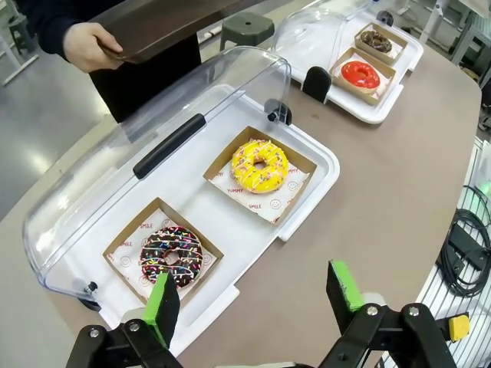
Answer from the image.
**Question:** How wide does the yellow donut @ (x=256, y=180) measure, in meters? Number only.
**Answer:** 0.091

**Question:** Find the distance between the brown cardboard tray @ (x=157, y=203) and the sprinkled chocolate donut @ (x=176, y=239). Answer in meters. Number only.
**Answer:** 0.079

